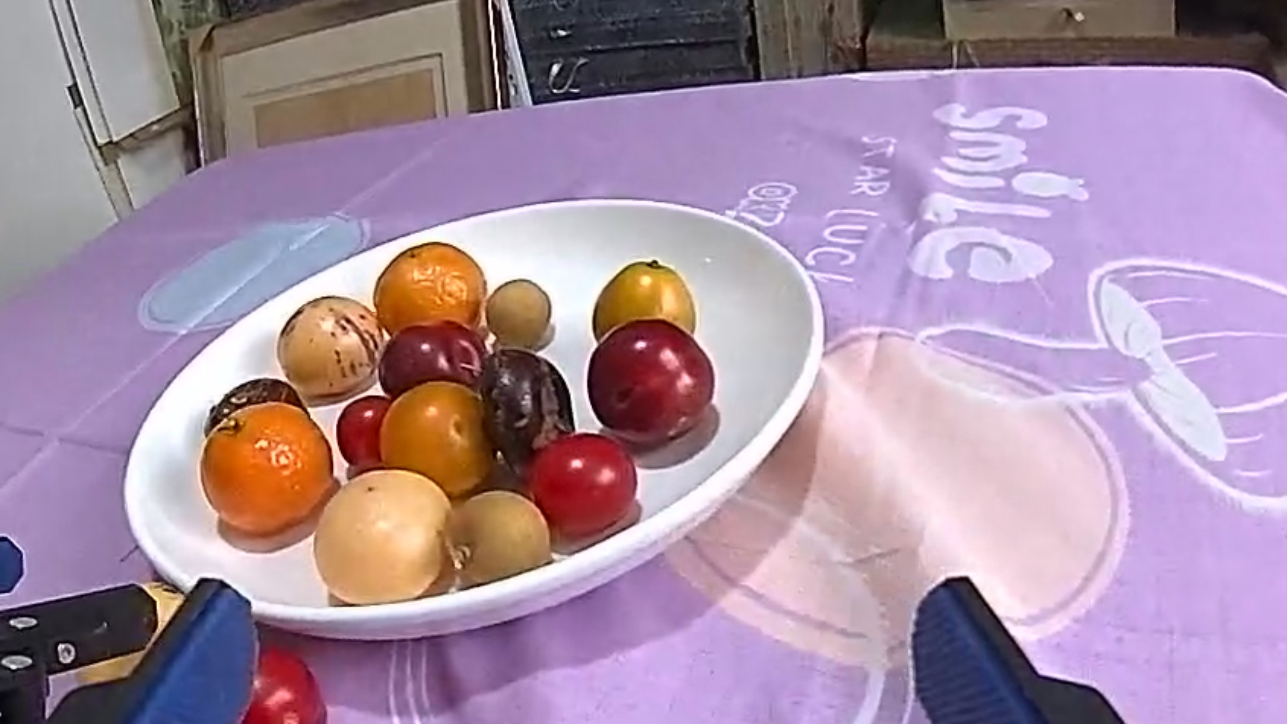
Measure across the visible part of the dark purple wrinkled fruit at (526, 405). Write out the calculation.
True span ≈ 3.2 cm
Edges: (512, 349), (538, 451)
Span in the image = sqrt((538 - 512)^2 + (451 - 349)^2) = 105 px
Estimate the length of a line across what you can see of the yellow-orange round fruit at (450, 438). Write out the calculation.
True span ≈ 3.7 cm
Edges: (389, 407), (492, 460)
Span in the image = sqrt((492 - 389)^2 + (460 - 407)^2) = 116 px
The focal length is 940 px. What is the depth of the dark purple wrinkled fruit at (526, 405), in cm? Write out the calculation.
Depth = focal length * true span / span in the image = 940 * 3.2 / 105 = 28.6 cm
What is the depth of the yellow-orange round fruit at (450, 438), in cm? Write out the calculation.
Depth = focal length * true span / span in the image = 940 * 3.7 / 116 = 30.0 cm
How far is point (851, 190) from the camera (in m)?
0.477
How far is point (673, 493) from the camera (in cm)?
28.1
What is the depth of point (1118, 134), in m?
0.479
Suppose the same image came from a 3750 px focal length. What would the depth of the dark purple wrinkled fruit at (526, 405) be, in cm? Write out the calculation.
Depth = focal length * true span / span in the image = 3750 * 3.2 / 105 = 114.3 cm
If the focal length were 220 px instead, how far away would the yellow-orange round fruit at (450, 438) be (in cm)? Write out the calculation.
Depth = focal length * true span / span in the image = 220 * 3.7 / 116 = 7.0 cm
